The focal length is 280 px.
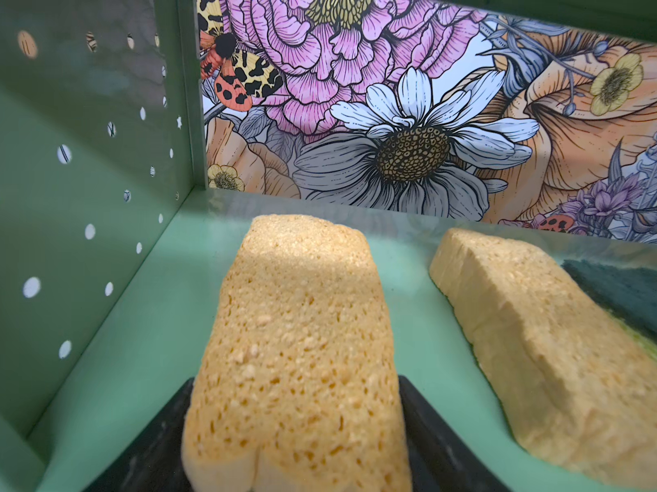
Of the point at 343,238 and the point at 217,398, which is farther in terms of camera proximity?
the point at 343,238

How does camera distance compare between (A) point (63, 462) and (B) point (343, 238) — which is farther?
(B) point (343, 238)

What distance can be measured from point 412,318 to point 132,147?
16.8 cm

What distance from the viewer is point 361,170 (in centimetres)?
43.3

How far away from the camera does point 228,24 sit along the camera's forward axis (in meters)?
0.32

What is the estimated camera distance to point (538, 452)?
4.49 inches

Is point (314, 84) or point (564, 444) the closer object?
point (564, 444)

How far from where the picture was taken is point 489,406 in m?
0.13

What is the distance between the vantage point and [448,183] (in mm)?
454

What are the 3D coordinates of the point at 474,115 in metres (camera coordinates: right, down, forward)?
(0.197, -0.170, 0.401)

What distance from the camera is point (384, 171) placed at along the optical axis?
0.44 metres

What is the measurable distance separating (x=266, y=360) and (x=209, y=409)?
1.7cm

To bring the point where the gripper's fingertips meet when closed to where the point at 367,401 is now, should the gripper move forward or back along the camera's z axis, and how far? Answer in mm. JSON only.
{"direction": "back", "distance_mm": 21}

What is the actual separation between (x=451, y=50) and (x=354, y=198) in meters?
0.21

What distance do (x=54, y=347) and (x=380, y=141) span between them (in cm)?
40.4

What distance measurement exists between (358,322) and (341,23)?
1.196ft

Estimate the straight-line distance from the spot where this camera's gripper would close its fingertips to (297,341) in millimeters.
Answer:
26

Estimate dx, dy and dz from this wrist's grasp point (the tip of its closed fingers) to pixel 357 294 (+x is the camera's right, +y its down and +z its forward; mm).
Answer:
(21, -32, 7)

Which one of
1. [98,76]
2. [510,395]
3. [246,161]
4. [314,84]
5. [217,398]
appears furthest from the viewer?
[246,161]

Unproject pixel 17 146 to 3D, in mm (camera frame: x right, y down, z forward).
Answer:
(-87, -26, 68)

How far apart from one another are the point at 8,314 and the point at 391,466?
0.358 ft

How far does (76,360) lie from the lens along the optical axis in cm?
10.0

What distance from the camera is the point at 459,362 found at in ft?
0.47

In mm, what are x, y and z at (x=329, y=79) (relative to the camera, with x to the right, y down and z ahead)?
(-1, -206, 362)

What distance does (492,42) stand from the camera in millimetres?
357

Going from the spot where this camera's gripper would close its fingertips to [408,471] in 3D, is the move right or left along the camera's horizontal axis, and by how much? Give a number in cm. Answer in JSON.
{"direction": "right", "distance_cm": 3.1}

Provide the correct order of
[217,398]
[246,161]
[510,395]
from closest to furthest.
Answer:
[217,398] < [510,395] < [246,161]
